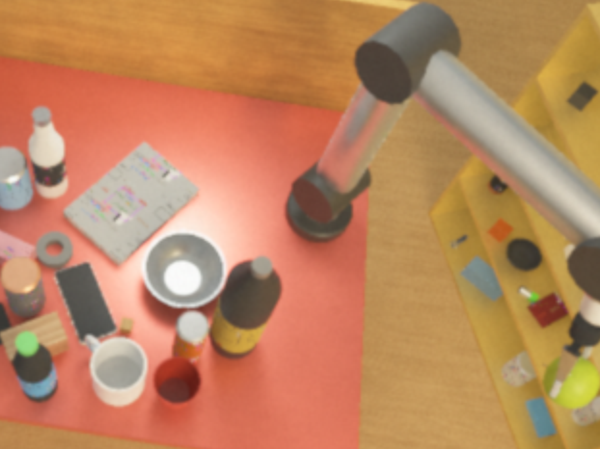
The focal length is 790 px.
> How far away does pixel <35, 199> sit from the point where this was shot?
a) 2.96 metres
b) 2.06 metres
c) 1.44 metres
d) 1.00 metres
c)
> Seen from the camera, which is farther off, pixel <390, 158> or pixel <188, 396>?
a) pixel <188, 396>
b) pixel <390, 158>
b)
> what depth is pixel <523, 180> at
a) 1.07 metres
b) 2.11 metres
a)
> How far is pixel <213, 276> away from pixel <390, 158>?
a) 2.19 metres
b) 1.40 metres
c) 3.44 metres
b)
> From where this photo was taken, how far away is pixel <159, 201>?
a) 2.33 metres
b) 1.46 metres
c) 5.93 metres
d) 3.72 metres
b)
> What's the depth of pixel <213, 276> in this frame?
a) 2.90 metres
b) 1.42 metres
b)
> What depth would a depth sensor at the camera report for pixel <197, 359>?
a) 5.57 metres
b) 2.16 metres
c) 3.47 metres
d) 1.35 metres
d)
